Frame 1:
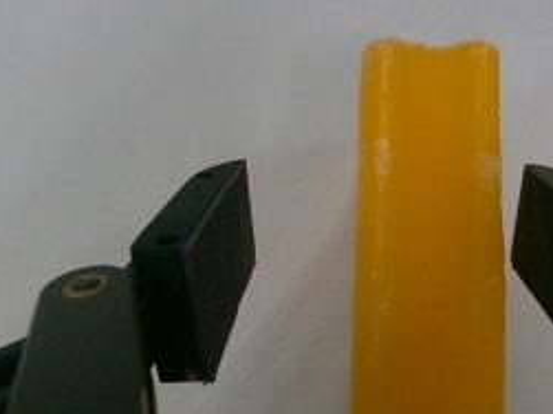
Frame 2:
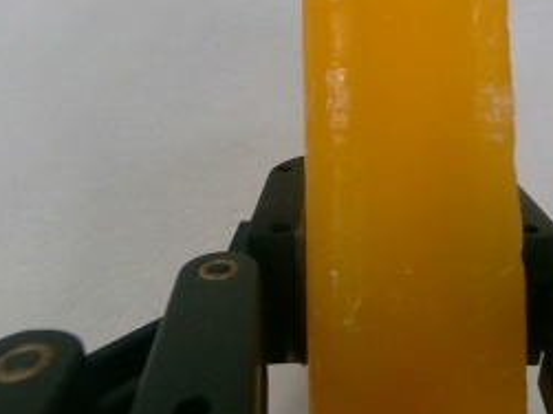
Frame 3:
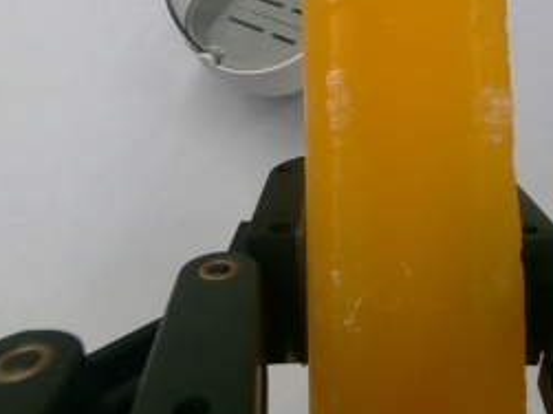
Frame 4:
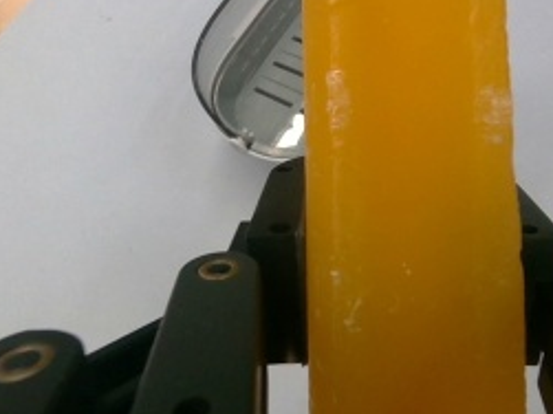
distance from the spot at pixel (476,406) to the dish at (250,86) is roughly twenty centimetres
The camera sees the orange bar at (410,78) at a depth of seven centimetres.
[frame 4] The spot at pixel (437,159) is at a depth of seven centimetres.
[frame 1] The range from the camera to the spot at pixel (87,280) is eight centimetres.
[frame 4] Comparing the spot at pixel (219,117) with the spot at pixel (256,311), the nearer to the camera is the spot at pixel (256,311).
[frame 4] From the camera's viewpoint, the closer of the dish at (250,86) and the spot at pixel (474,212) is the spot at pixel (474,212).
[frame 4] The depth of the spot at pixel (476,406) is seven centimetres.
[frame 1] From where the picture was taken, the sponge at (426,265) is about nine centimetres away.
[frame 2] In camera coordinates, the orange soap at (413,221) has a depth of seven centimetres.
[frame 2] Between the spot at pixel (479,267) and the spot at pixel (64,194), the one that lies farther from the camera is the spot at pixel (64,194).
